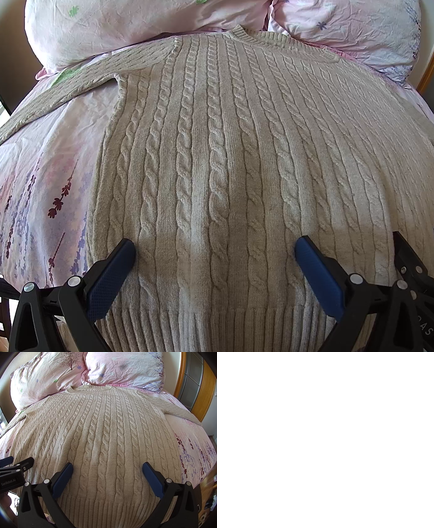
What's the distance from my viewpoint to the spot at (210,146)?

Its depth is about 138 millimeters.

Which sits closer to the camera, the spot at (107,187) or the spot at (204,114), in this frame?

Pretty sure it's the spot at (107,187).

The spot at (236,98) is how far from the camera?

Depth: 174 millimeters.

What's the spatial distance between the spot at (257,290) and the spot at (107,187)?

~117 millimeters

